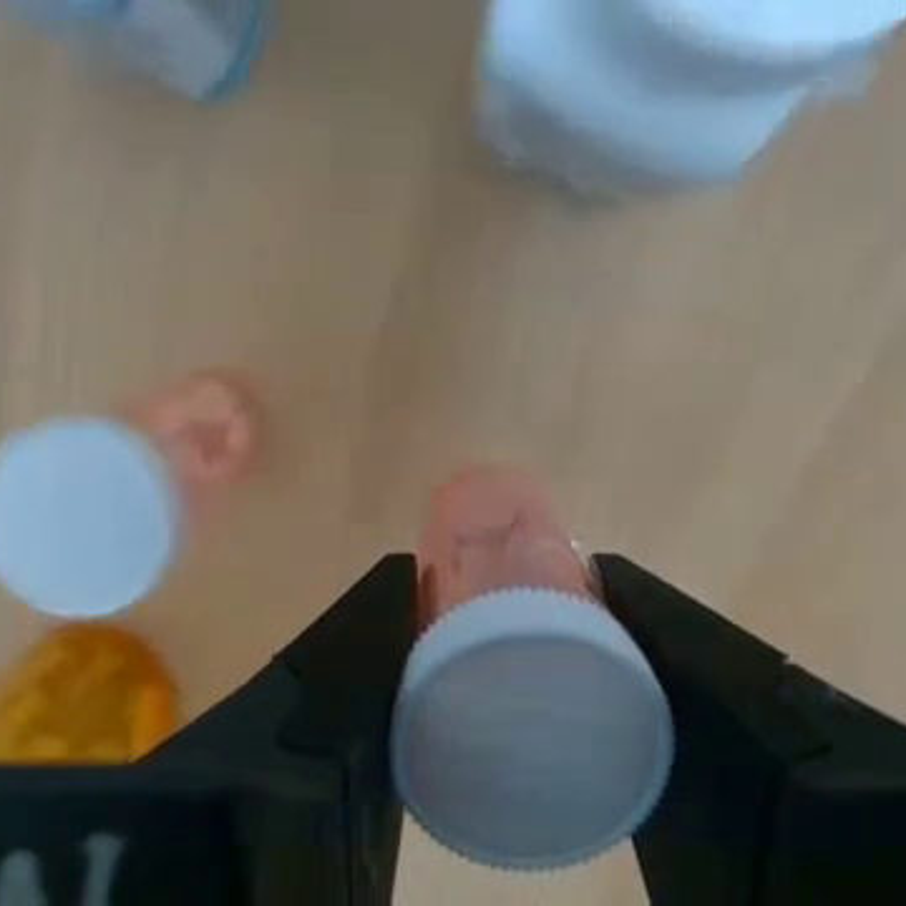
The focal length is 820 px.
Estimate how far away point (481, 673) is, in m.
0.073
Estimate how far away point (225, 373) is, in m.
0.163
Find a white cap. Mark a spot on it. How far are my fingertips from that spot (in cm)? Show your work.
Where the fingertips would meet: at (512, 590), depth ≈ 10.9 cm
White cap: at (74, 492), depth ≈ 10.4 cm
Ahead = object depth − fingertip depth = 10.4 − 10.9 = -0.5 cm
Right of the fingertips ≈ -5.6 cm
Down from the fingertips ≈ -1.3 cm
Total distance = √(ahead² + right² + down²) = √((-0.5)² + (-5.6)² + (-1.3)²) = 5.8 cm
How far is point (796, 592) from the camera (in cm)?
17.0
